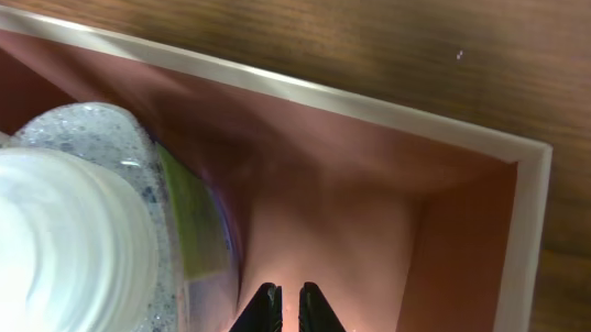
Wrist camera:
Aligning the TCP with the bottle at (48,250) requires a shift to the left.
